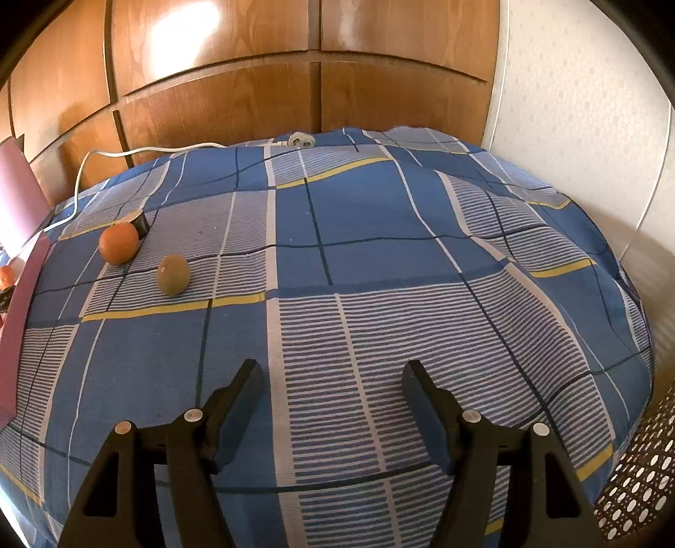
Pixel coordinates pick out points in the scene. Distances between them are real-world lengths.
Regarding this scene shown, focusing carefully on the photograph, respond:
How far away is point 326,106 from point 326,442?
497 millimetres

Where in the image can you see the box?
(21, 304)

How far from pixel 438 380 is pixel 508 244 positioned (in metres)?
0.163

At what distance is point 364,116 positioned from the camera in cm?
40.9

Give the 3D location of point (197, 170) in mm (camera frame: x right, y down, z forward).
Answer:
(-182, -167, 289)

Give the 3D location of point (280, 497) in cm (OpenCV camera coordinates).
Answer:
(-2.0, 7.9, 7.7)

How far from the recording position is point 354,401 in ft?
0.364

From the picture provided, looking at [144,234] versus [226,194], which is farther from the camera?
[226,194]

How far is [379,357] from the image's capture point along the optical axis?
128mm

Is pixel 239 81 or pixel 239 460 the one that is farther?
pixel 239 81

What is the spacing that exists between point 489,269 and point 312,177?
0.195 m

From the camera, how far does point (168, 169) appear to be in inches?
12.10

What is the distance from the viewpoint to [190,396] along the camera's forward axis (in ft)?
0.357

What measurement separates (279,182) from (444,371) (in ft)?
0.796

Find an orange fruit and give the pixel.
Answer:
(5, 274)

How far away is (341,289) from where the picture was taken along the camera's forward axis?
6.31 inches

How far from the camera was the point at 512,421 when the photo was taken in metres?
0.095

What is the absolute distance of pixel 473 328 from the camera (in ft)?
0.459

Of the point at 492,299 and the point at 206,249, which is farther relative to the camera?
the point at 206,249
